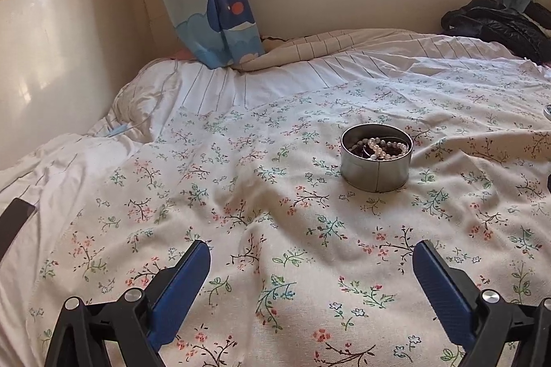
- Is the round silver tin @ (376,163) less than 7 cm wide?
[A] Yes
[B] No
- B
- With the gripper camera fixed, should the round silver tin @ (376,163) be shifted right or left to centre it horizontally?
[A] left
[B] right
- A
